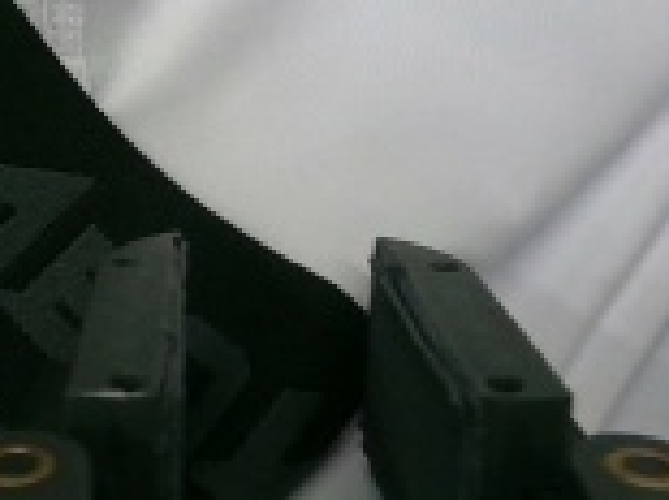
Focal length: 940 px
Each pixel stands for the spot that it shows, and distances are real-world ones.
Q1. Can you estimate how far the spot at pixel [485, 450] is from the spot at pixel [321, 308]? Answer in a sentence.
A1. The distance separating the spot at pixel [321, 308] and the spot at pixel [485, 450] is roughly 31 millimetres.

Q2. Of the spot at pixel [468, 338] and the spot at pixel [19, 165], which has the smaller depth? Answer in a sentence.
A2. When the spot at pixel [468, 338] and the spot at pixel [19, 165] are compared by distance to the camera, the closer is the spot at pixel [468, 338].

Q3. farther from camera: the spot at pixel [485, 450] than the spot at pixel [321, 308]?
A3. no

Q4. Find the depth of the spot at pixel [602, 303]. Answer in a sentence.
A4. The spot at pixel [602, 303] is at a depth of 125 millimetres.

